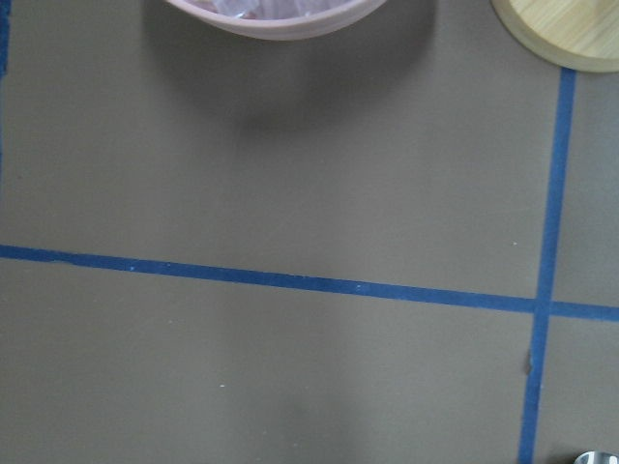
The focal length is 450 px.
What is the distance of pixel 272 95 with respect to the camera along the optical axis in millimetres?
311

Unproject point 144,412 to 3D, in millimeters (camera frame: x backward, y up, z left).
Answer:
(-331, -135, 123)

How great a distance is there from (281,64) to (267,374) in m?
0.219

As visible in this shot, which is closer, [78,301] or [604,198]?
[604,198]

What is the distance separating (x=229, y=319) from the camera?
1.055 ft

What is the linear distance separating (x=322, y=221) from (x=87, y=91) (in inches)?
7.70

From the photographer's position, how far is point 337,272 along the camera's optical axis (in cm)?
31.2

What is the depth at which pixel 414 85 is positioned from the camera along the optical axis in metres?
0.301

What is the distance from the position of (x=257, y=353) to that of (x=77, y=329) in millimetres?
137

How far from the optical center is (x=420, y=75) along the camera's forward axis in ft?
0.985

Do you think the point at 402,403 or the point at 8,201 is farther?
the point at 8,201

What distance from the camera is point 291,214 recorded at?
12.34 inches

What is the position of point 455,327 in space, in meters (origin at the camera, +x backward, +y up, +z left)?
(-0.305, -0.066, -0.098)

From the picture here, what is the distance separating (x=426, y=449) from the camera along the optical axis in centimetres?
31.1

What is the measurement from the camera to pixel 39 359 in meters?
0.338

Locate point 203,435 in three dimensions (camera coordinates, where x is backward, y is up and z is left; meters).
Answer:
(-0.327, -0.150, 0.078)

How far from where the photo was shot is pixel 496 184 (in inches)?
11.74

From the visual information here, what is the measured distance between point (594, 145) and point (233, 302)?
26.5 cm

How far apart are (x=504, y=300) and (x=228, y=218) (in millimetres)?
197

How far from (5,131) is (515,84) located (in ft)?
1.201

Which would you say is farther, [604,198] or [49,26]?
[49,26]
